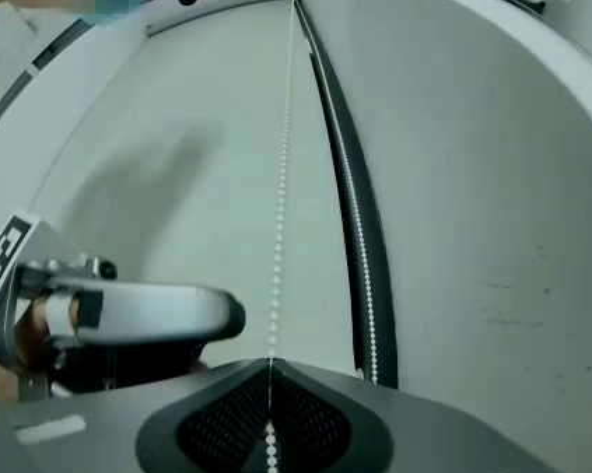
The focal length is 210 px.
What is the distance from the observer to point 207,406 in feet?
0.177

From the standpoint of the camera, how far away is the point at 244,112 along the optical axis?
0.383 meters

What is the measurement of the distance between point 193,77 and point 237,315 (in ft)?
2.045

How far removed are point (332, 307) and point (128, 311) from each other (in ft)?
0.724

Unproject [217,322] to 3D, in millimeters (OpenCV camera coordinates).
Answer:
(-37, 40, 90)

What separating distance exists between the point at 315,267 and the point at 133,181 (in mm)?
365

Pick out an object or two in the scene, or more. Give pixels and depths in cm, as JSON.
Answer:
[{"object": "beads", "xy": [279, 231], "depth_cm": 28.8}]

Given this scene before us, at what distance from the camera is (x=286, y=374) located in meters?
0.084

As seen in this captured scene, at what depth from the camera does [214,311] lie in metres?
0.091

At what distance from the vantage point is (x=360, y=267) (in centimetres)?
25.0

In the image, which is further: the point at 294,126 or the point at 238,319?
the point at 294,126

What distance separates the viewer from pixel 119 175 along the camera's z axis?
1.110ft

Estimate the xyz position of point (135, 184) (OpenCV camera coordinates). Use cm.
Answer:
(-29.4, -10.5, 32.8)

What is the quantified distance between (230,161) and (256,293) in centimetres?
22.0

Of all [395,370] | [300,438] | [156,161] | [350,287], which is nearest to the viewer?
[300,438]

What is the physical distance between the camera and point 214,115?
1.259 feet

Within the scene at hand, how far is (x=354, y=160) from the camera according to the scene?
0.306 metres

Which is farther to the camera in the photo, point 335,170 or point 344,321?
point 335,170
